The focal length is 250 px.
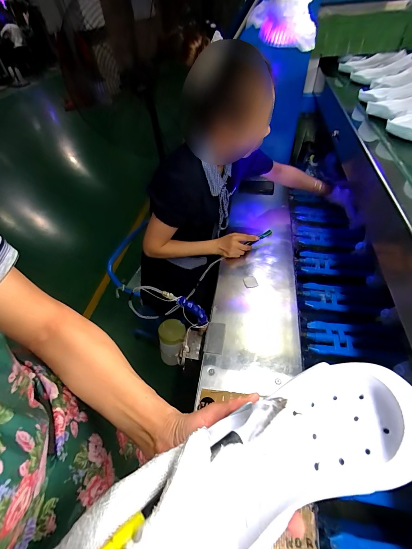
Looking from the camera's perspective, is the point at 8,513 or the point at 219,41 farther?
the point at 219,41

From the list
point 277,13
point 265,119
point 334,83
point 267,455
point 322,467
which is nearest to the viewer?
point 322,467

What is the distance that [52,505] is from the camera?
26.2cm

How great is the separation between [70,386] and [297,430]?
28.2 cm

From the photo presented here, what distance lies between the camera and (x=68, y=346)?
1.071 ft

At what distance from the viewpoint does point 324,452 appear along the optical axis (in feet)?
0.628

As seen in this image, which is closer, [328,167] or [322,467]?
[322,467]

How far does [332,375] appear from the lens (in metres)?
0.205

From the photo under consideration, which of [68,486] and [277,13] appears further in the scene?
[277,13]

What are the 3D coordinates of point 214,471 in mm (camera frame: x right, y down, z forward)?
(6, 135, 174)

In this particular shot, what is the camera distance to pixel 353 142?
2.800ft

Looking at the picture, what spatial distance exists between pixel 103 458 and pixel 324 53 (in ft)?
4.034

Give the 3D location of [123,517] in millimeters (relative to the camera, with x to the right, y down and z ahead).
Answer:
(-50, 148, 155)

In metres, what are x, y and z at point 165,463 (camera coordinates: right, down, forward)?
(-0.028, 0.131, 0.176)

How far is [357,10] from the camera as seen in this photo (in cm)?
75.7

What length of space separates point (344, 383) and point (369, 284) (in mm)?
720

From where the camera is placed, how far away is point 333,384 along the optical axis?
206 millimetres

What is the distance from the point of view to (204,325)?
2.165 feet

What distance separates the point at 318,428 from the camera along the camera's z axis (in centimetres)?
20.2

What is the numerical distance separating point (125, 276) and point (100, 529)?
4.238 ft

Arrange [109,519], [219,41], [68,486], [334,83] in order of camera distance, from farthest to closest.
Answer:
[334,83] > [219,41] > [68,486] > [109,519]

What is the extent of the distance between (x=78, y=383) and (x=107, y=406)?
54 millimetres

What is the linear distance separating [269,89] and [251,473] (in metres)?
0.724
